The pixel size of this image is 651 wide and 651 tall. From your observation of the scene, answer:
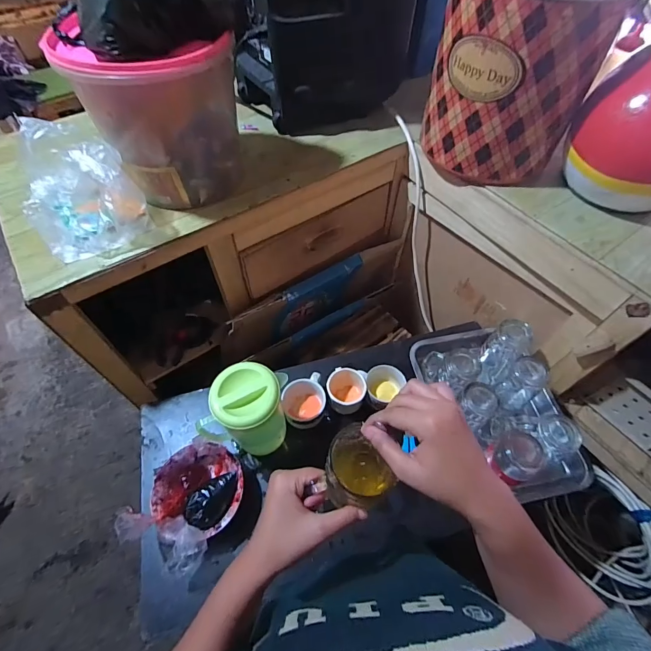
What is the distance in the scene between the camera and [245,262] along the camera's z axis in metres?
0.77

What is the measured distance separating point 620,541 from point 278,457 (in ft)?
3.86

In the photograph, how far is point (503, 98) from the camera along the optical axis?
1.931 ft

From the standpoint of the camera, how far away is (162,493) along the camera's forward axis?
0.65 m

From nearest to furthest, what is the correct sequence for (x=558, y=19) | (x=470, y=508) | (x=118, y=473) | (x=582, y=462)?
(x=470, y=508) → (x=558, y=19) → (x=582, y=462) → (x=118, y=473)

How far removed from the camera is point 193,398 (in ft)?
2.59

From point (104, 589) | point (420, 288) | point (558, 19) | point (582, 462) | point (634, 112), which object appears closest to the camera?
point (558, 19)

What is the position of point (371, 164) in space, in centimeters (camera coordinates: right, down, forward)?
(10.0, -35.2, 78.6)

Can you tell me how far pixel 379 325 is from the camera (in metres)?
1.02

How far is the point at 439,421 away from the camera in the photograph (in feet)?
1.02

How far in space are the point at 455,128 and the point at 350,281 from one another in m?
0.48

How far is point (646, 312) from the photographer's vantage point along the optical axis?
0.57 m

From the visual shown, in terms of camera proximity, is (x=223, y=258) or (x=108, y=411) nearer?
(x=223, y=258)

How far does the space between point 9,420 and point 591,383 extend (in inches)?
82.29

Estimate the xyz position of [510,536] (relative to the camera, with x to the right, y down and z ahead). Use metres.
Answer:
(0.159, 0.181, 0.312)

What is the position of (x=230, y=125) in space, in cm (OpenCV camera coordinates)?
(-16.7, -35.1, 63.3)

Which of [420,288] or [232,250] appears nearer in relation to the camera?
[232,250]

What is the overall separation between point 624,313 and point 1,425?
2.15 metres

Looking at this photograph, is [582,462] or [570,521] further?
[570,521]

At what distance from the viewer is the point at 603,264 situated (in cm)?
60.1

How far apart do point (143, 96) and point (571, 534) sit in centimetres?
137.2

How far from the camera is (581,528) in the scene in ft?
3.36

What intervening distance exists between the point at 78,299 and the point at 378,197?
0.67m
